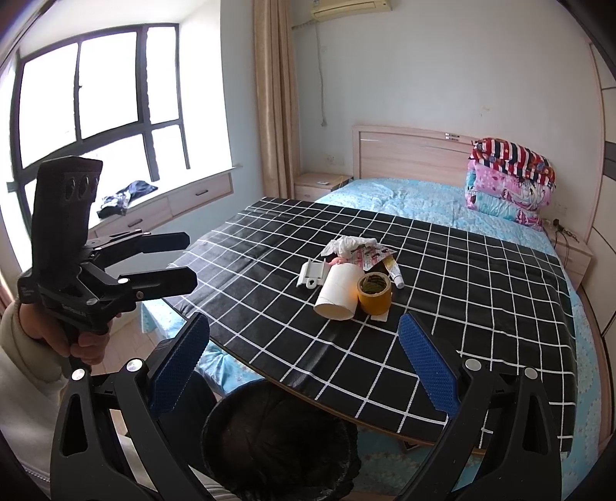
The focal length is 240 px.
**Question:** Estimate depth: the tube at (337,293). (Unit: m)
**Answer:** 0.32

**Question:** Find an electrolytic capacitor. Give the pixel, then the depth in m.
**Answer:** Electrolytic capacitor not visible.

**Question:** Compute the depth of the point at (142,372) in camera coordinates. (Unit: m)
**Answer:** 0.06

